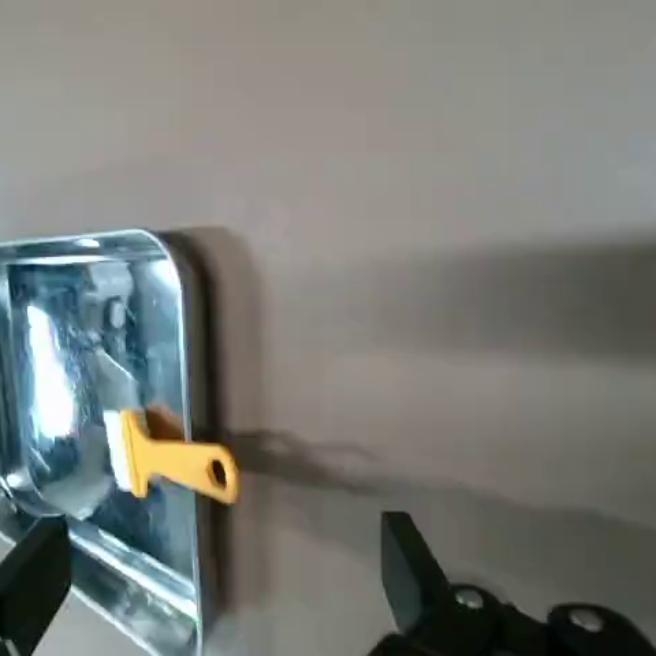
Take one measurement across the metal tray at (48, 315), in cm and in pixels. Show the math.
Real size ≈ 20.5 cm
Edge pixels: (65, 238), (106, 618)
Size in the image = √((106 − 65)² + (618 − 238)²) = 382 px
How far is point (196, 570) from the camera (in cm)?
22.3
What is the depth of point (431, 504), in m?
0.172
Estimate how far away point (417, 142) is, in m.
0.160
